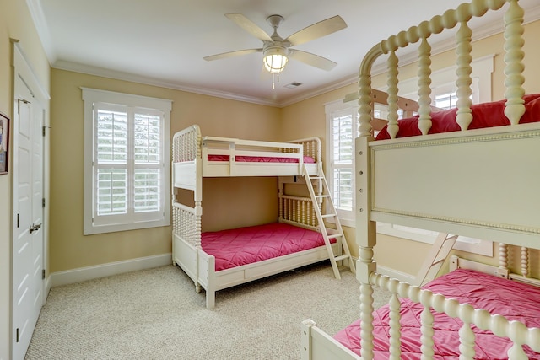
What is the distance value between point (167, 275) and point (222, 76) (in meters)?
2.79

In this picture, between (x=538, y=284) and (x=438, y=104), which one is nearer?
(x=538, y=284)

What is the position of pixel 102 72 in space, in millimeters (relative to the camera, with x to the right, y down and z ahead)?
(-2149, -1386, 3320)

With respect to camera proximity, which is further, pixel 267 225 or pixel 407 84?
pixel 267 225

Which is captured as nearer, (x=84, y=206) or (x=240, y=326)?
(x=240, y=326)

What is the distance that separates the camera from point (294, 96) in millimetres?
4500

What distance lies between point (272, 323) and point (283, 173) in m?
1.84

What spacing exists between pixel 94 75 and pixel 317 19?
9.35 ft

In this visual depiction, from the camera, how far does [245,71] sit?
11.1ft

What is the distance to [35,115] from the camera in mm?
2361

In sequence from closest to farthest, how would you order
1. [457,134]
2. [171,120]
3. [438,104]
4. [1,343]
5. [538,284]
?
[457,134]
[1,343]
[538,284]
[438,104]
[171,120]

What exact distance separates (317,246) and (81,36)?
11.7ft

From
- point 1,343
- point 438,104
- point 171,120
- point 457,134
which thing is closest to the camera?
point 457,134

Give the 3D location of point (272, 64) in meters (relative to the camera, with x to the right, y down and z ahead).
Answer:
(0.03, -1.01, 2.25)

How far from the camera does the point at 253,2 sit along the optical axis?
2.07m

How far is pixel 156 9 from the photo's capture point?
84.1 inches

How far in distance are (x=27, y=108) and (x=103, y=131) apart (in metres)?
1.33

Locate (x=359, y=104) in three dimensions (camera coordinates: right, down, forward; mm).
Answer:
(409, -341, 1177)

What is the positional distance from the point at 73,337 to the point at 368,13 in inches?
145

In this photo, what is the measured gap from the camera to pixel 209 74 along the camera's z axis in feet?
11.5

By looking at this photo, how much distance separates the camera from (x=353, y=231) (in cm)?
371

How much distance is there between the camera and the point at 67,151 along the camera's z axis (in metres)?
3.16

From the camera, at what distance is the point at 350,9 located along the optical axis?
2.16 meters
